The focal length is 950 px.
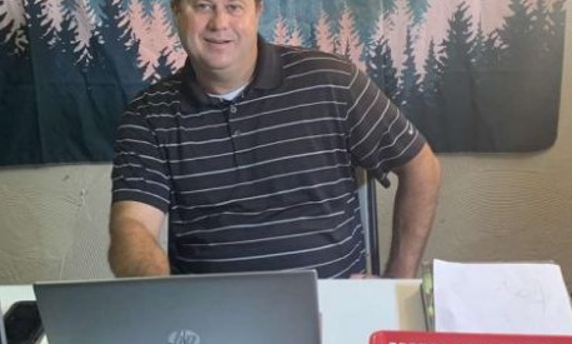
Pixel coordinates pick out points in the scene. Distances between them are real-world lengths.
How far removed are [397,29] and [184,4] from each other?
3.01 feet

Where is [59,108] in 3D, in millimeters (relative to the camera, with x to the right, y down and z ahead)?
(-679, -191, 2901)

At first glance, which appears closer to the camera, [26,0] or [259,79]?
[259,79]

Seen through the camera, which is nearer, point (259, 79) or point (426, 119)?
point (259, 79)

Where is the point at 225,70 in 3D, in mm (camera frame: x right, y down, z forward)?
(-124, -208, 1962)

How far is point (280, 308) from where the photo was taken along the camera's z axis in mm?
1203

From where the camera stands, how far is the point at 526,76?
2.76 metres

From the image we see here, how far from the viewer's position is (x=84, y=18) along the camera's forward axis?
2814mm

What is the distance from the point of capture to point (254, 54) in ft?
6.65

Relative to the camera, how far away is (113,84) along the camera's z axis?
2.87 meters

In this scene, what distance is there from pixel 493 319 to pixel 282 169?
0.69m

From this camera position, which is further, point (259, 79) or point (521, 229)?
point (521, 229)

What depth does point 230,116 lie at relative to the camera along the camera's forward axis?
6.53 ft

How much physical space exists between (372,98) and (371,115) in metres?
0.04

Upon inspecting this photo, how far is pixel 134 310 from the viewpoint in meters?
1.22

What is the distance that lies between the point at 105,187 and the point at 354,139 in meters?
1.21

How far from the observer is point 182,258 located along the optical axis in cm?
204

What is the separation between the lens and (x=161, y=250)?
186cm

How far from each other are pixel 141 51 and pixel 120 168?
0.93 metres

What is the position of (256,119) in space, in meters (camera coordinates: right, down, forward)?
(-0.06, -0.11, 2.00)

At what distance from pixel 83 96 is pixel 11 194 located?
0.42 m
